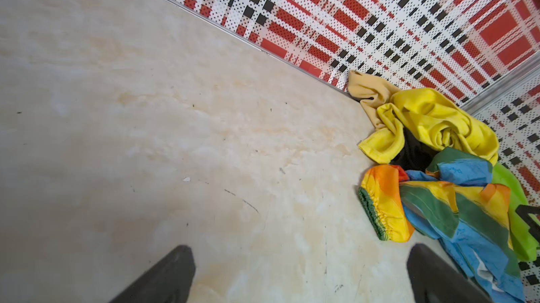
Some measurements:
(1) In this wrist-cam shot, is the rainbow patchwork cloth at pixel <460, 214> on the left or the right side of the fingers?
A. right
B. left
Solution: A. right
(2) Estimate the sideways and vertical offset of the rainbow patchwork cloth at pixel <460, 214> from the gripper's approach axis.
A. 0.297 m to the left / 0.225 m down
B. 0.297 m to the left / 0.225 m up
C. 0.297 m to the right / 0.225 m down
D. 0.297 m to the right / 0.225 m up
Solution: C. 0.297 m to the right / 0.225 m down
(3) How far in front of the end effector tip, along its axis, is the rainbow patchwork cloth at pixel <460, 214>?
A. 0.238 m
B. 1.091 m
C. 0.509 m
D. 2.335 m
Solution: A. 0.238 m
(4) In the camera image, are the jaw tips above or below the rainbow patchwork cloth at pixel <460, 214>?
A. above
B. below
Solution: B. below
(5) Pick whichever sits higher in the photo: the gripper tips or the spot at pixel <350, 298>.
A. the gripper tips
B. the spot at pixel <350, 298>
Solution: A. the gripper tips
